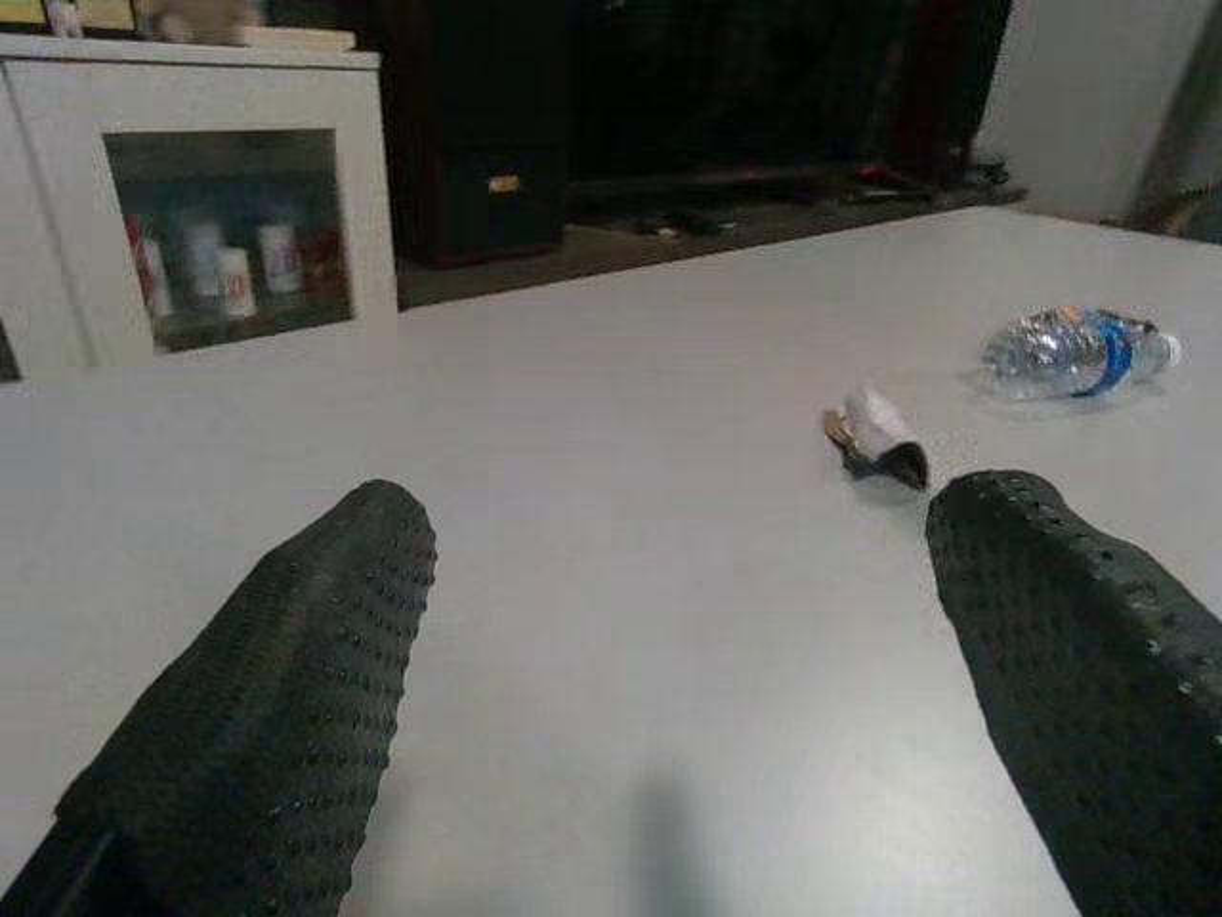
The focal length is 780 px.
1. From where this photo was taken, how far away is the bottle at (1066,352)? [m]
0.480 m
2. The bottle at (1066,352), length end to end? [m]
0.122 m
